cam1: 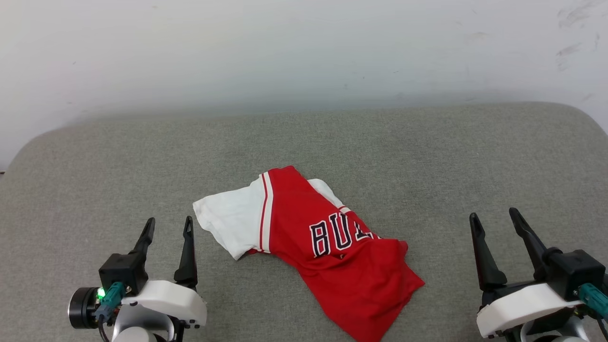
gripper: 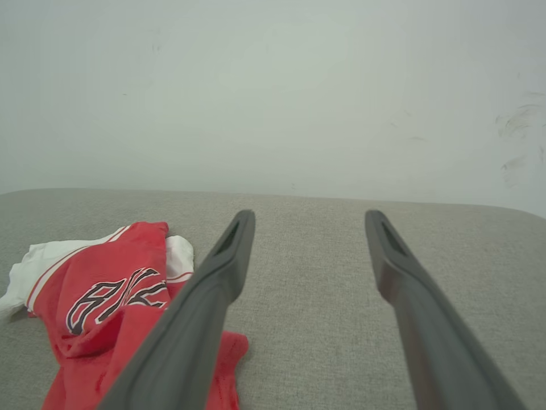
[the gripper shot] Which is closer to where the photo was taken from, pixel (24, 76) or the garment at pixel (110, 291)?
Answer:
The garment at pixel (110, 291) is nearer the lens.
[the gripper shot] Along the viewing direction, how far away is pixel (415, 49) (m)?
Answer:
0.475m from the camera.
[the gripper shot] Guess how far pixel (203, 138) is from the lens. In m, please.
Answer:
Pixel (203, 138) sits about 0.655m away.
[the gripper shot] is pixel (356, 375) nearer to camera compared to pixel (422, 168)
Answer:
yes
